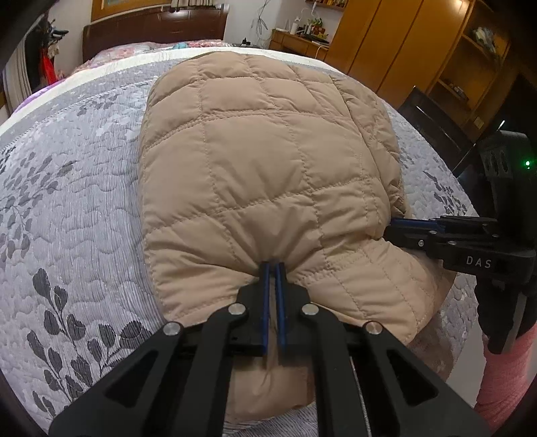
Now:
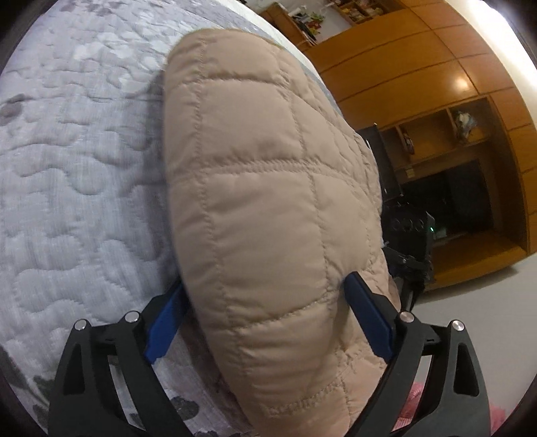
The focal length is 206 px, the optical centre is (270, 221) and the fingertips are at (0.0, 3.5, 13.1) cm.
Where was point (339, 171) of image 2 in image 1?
[258, 110]
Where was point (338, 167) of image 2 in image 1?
[256, 107]
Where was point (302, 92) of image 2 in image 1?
[220, 73]
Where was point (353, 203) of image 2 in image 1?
[268, 128]
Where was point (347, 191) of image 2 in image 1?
[261, 121]
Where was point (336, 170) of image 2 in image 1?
[250, 110]
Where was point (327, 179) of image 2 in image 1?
[227, 119]
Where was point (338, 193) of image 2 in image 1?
[239, 125]
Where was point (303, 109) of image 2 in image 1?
[211, 85]
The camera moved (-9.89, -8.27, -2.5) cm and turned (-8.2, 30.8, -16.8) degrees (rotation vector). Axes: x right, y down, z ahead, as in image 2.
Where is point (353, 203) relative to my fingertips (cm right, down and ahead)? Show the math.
In image 1: (268, 128)
Lens distortion: small
Corrected for the turn = (268, 128) rotated by (8.2, -30.8, 16.8) degrees = (182, 60)
Disparity in x = 182 - 353 = -171 px
Pixels from centre = 182 - 270 = -88 px
Depth = (focal length · move right - pixels from centre · move ahead) / disparity = (206 · (-9.89) - (-88) · (-2.5)) / (-171) = (-2037.34 - 220) / (-171) = -2257.34 / (-171) = 13.2 cm
Right of the camera ≈ 5.7 cm
Down from the camera ≈ -1.2 cm
From the fingertips = (right, down, depth) - fingertips = (5.7, -1.2, 13.2) - (0.0, 3.5, 13.1) = (5.7, -4.7, 0.1) cm
Between the fingers? no
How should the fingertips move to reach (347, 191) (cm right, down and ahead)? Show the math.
In image 1: (261, 121)
Lens distortion: small
Corrected for the turn = (261, 121) rotated by (8.2, -30.8, 16.8) degrees = (175, 46)
Disparity in x = 175 - 347 = -172 px
Pixels from centre = 175 - 270 = -95 px
Depth = (focal length · move right - pixels from centre · move ahead) / disparity = (206 · (-9.89) - (-95) · (-2.5)) / (-172) = (-2037.34 - 237.5) / (-172) = -2274.84 / (-172) = 13.2 cm
Right of the camera ≈ 5.3 cm
Down from the camera ≈ -2.1 cm
From the fingertips = (right, down, depth) - fingertips = (5.3, -2.1, 13.2) - (0.0, 3.5, 13.1) = (5.3, -5.6, 0.1) cm
Between the fingers? no
